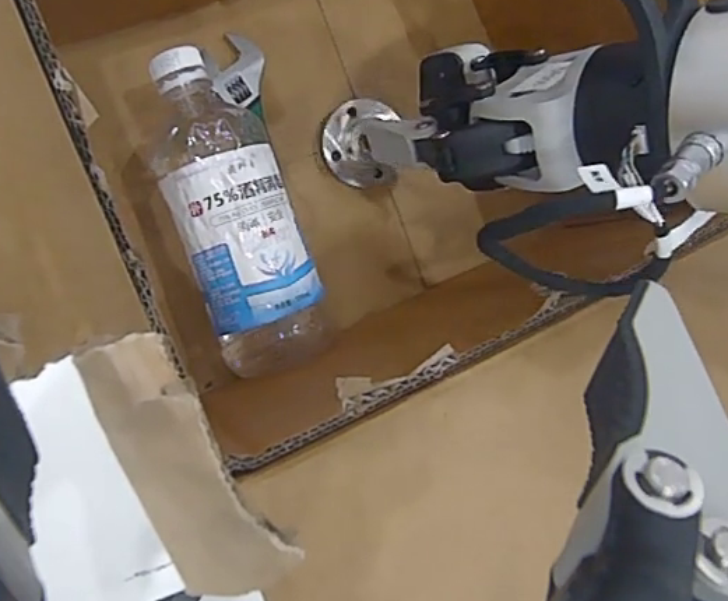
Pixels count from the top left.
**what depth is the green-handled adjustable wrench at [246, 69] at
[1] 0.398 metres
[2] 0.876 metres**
1

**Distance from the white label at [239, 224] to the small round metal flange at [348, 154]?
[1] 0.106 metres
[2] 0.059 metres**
1

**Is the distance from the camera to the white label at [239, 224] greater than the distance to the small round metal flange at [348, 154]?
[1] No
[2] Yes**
1

